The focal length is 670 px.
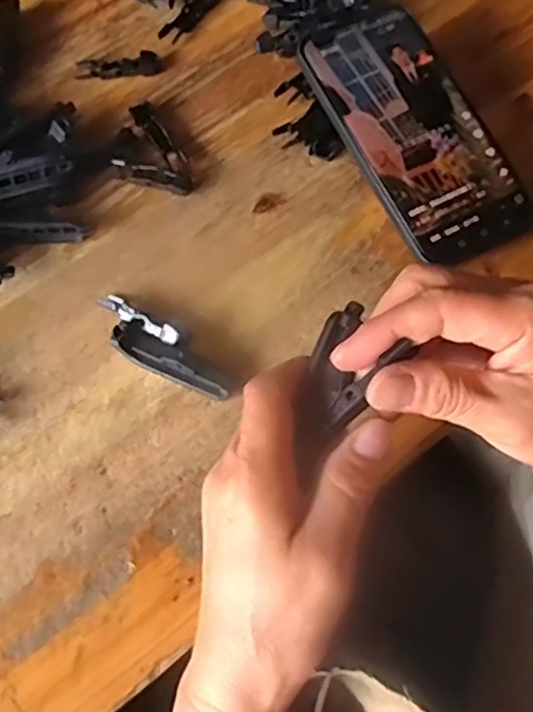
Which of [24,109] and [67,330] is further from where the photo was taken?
[24,109]

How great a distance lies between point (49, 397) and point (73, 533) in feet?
0.244

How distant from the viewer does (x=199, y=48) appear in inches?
17.84

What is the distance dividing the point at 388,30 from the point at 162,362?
24.5cm

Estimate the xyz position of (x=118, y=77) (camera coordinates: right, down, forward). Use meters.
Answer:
(-0.099, -0.186, 0.444)

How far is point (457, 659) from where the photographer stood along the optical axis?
0.465 m

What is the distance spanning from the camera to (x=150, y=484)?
0.338m

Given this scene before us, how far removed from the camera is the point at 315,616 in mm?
231

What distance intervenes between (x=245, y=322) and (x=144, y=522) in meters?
0.119

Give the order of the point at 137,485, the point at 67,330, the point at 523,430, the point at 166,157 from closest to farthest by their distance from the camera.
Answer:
the point at 523,430, the point at 137,485, the point at 67,330, the point at 166,157

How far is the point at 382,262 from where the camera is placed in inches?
14.95

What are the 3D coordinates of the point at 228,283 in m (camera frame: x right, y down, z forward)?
(-0.022, -0.041, 0.382)

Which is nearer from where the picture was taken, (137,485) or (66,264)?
(137,485)

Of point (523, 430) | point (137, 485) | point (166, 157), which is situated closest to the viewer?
point (523, 430)

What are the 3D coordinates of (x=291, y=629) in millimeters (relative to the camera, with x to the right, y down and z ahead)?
(8, 92, 232)

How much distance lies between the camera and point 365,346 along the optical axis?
0.813ft

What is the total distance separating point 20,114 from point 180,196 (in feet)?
0.397

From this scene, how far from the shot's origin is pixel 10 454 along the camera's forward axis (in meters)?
0.348

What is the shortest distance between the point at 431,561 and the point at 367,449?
278mm

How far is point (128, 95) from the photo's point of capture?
0.437 meters

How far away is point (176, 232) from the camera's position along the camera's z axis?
39.5cm

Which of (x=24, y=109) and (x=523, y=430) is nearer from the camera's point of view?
(x=523, y=430)

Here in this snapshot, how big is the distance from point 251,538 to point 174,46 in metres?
0.356
